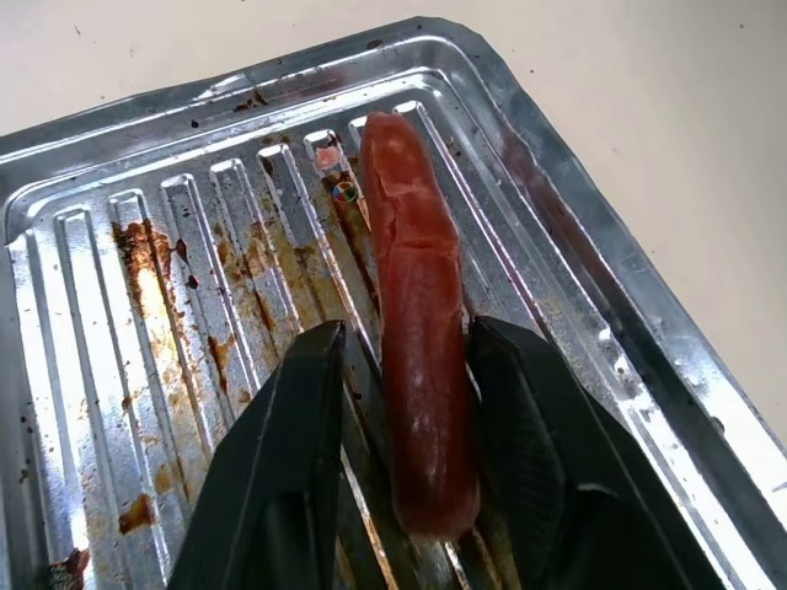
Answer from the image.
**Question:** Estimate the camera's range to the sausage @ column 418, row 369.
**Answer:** It's roughly 8.8 centimetres from the lens.

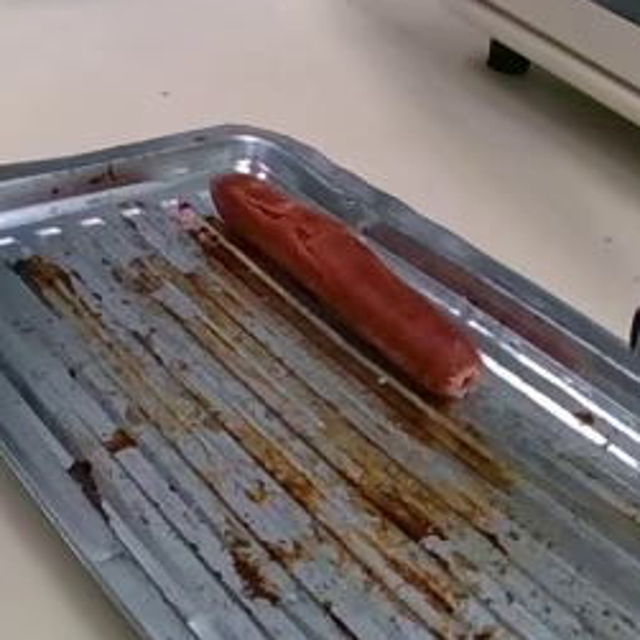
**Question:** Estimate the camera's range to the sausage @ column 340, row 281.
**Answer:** It's roughly 25.4 centimetres from the lens.

